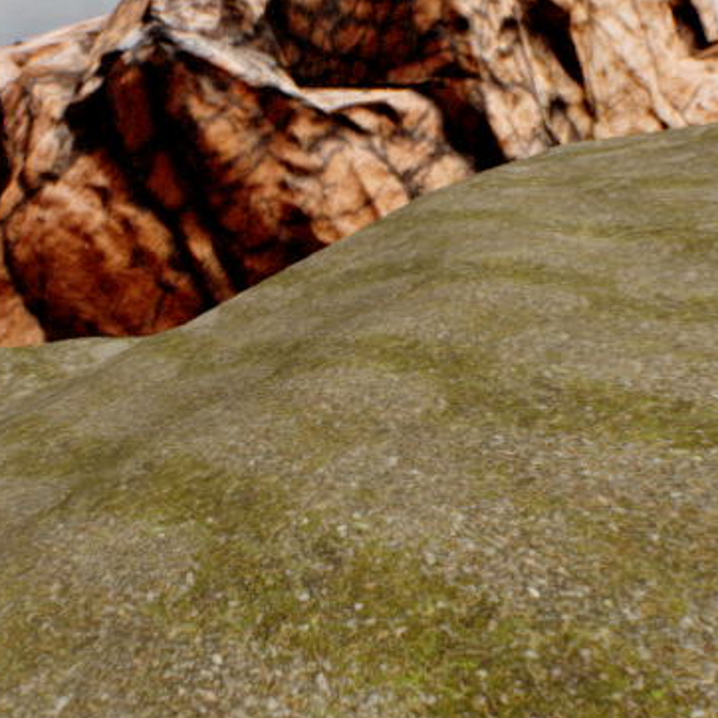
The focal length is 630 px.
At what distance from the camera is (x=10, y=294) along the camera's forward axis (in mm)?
21244

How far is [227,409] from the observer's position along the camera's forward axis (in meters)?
7.76

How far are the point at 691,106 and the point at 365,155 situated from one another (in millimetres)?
13377

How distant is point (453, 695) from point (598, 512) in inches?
73.0

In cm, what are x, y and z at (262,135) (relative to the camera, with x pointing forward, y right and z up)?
(1929, -292, 653)

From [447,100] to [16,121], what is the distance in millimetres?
14761

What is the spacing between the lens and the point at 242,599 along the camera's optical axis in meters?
4.14

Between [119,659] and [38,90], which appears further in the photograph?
[38,90]

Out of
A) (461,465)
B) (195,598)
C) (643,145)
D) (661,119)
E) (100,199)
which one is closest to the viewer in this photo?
(195,598)

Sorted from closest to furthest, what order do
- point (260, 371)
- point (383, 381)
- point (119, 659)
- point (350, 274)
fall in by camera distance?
1. point (119, 659)
2. point (383, 381)
3. point (260, 371)
4. point (350, 274)

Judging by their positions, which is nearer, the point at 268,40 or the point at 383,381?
the point at 383,381

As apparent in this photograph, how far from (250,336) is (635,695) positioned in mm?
9374

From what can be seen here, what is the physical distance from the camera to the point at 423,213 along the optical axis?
1541 cm

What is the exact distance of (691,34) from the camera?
27835 mm

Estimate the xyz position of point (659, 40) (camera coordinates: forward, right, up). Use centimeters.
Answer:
(2418, 1053, 1113)

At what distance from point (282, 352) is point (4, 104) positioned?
763 inches

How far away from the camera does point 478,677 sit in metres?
3.23

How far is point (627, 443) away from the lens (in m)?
5.24

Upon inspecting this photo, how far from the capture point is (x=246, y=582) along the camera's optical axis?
4.31 m

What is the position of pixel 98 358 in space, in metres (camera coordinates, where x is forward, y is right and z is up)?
(19.66, -8.29, -0.02)

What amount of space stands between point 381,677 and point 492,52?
67.3 ft

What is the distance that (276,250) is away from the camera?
19.6 metres

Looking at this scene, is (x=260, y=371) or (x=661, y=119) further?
(x=661, y=119)
